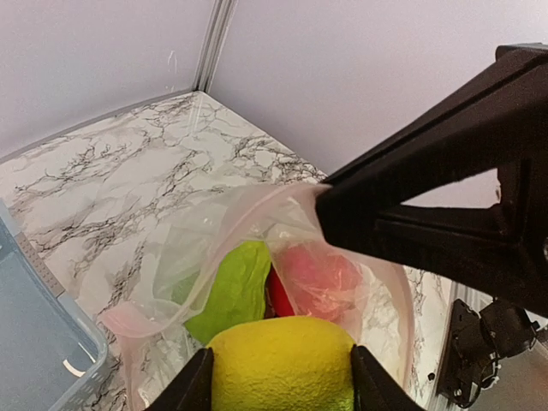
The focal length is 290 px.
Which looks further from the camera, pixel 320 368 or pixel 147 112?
pixel 147 112

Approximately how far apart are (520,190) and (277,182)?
451mm

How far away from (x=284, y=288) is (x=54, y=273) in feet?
0.862

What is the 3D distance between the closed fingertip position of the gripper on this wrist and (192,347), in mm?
218

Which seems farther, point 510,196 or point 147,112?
point 147,112

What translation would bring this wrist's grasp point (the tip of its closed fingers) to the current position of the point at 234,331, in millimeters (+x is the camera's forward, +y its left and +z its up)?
(-1, 16, 12)

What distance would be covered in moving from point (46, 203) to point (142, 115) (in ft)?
0.888

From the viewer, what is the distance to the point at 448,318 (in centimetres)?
42.3

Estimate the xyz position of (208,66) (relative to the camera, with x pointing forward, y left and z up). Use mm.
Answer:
(631, 171, 353)

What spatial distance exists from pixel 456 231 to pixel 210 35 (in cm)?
68.2

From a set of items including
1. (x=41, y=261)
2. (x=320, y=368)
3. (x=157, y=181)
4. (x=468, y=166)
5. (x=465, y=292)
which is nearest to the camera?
(x=468, y=166)

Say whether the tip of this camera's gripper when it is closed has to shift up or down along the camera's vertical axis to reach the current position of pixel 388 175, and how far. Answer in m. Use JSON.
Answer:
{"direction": "up", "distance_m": 0.061}

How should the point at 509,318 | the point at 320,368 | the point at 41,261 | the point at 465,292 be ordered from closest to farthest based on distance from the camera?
1. the point at 320,368
2. the point at 41,261
3. the point at 509,318
4. the point at 465,292

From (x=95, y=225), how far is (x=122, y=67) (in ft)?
1.084

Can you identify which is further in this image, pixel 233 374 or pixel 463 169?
pixel 233 374

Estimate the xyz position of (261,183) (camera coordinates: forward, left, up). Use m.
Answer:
(0.485, 0.029, 0.047)

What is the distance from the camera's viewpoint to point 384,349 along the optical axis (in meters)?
0.340

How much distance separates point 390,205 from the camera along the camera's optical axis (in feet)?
0.220

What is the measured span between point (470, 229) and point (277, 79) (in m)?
0.578

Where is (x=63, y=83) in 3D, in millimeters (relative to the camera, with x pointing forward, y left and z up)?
(365, 366, 218)

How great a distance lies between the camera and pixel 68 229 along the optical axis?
298 mm

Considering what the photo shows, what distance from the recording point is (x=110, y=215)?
1.107ft

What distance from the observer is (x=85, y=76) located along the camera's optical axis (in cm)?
39.6

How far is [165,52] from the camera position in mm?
518

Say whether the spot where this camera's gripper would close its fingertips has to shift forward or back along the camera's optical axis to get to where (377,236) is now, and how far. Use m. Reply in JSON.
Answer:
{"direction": "back", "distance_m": 0.019}

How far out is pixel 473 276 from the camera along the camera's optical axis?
0.065 metres

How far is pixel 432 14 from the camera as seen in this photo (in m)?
0.360
